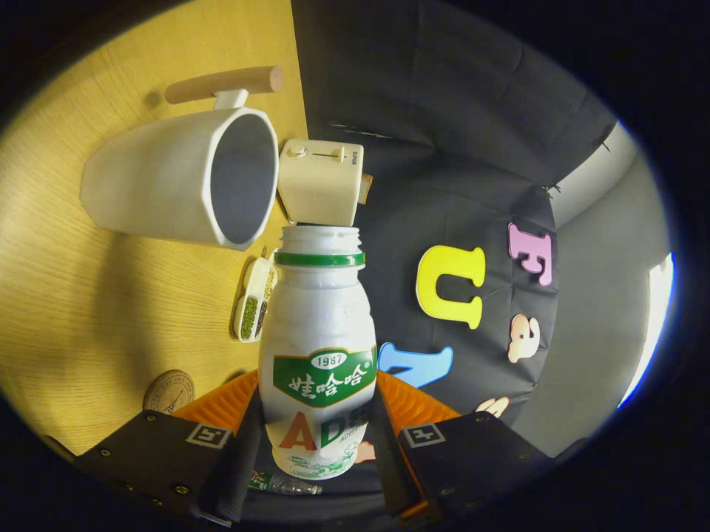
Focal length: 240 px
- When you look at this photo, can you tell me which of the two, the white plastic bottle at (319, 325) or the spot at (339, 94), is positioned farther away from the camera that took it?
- The spot at (339, 94).
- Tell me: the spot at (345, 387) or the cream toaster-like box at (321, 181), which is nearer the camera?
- The spot at (345, 387).
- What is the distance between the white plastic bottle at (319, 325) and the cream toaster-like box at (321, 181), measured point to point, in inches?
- Roughly 15 in.
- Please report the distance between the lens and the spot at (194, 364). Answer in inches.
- Roughly 9 in.
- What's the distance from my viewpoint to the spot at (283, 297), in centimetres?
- Roughly 9 cm.
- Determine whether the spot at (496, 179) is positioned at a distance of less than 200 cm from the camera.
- Yes.
